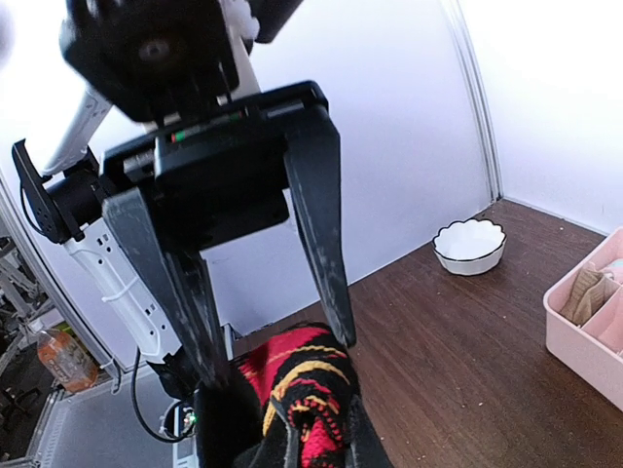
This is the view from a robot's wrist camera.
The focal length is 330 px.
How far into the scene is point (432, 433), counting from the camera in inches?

12.7 inches

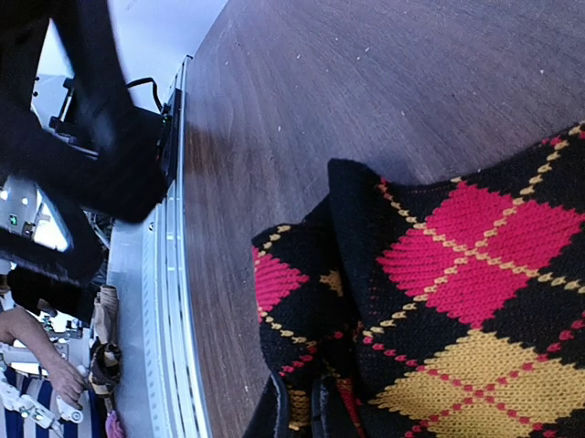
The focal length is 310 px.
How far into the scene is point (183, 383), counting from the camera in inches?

7.5 inches

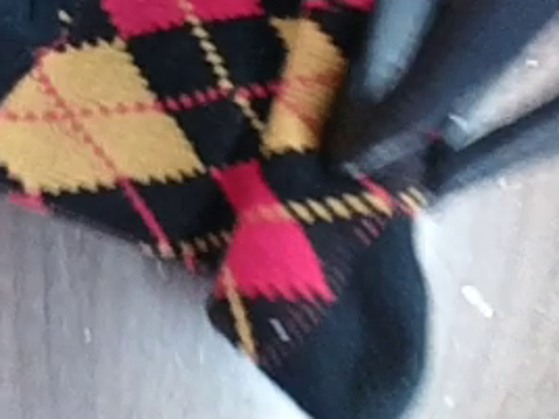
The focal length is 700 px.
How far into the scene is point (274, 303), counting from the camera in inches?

5.5 inches

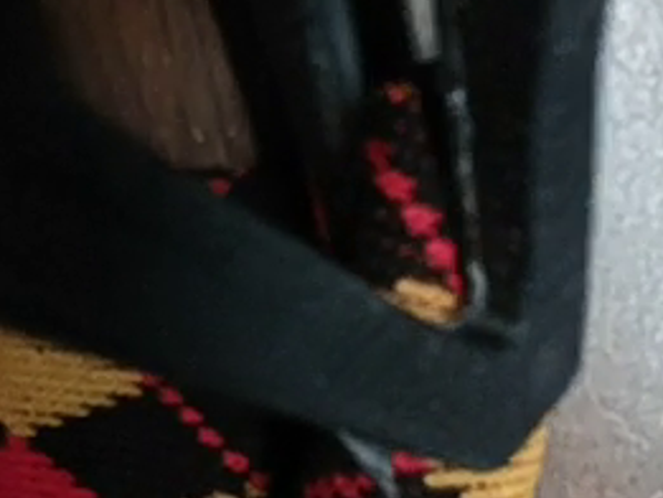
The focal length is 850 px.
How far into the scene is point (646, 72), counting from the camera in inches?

3.8 inches

